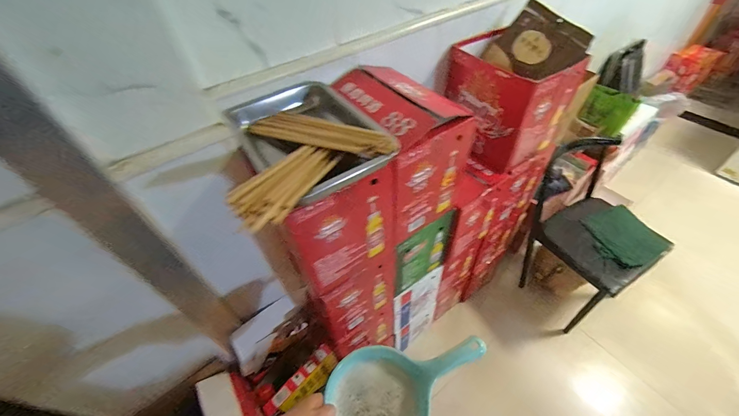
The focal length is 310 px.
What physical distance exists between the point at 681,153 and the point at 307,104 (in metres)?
2.328

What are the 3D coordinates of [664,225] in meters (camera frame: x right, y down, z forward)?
(1.896, 0.114, 2.000)

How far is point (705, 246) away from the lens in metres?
1.895

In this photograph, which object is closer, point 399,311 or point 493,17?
point 493,17

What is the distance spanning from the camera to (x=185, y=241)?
0.646 meters

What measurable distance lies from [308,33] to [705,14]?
2510 millimetres

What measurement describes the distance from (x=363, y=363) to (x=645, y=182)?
2.347m

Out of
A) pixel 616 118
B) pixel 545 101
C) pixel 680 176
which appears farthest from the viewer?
pixel 680 176

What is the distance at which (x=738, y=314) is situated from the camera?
1.841m

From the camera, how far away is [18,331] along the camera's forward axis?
0.478 meters

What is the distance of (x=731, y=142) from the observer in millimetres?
1717

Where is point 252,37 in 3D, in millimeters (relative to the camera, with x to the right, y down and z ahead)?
(-221, -322, 590)

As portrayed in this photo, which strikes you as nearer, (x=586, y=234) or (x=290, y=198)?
(x=290, y=198)

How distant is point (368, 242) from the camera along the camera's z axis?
2.143 ft

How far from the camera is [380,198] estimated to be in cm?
59.0

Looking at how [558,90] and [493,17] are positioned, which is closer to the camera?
[558,90]

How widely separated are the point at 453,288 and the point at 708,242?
71.42 inches

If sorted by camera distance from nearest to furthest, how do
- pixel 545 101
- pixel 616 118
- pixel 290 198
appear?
pixel 290 198 → pixel 545 101 → pixel 616 118

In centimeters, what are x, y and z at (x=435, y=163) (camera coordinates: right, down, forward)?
(13.3, -9.0, 62.5)

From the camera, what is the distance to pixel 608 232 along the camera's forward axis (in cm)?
118.9

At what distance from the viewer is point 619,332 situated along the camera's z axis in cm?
145.6

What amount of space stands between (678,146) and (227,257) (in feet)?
8.133

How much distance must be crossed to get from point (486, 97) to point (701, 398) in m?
1.464
